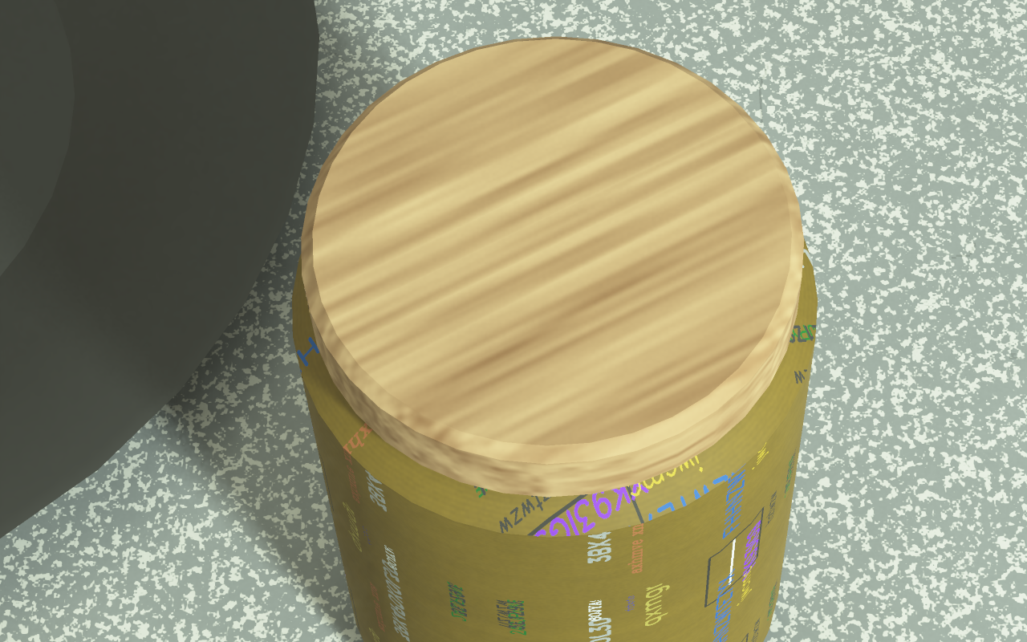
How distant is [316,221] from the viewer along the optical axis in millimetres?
387

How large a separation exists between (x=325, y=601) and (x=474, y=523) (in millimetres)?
117

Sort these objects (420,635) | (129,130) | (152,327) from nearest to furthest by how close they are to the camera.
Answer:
(420,635) → (152,327) → (129,130)

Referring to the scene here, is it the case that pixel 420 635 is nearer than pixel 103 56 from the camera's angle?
Yes

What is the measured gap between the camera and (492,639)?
16.50 inches

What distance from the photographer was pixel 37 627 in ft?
1.611

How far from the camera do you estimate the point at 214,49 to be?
1.785ft

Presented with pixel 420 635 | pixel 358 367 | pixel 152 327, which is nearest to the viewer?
pixel 358 367

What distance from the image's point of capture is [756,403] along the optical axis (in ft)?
1.267

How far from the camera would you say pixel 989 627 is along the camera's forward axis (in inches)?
19.07

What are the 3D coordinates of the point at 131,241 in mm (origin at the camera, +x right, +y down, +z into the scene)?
(-80, -17, 522)

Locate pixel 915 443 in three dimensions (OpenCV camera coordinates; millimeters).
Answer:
(82, 25, 505)

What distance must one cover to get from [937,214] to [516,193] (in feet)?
0.558

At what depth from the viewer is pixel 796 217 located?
38.6cm

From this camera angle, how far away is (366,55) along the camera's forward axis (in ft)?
1.833

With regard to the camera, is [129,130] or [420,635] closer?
[420,635]

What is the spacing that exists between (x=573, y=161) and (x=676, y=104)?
20mm

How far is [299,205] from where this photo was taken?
21.22 inches

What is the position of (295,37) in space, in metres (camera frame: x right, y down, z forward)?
(-0.047, -0.062, 0.539)

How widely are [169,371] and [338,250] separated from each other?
12.3 centimetres

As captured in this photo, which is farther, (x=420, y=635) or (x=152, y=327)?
(x=152, y=327)

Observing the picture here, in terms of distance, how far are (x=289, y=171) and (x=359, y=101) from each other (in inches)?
1.50

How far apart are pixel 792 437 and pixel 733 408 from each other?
33 mm
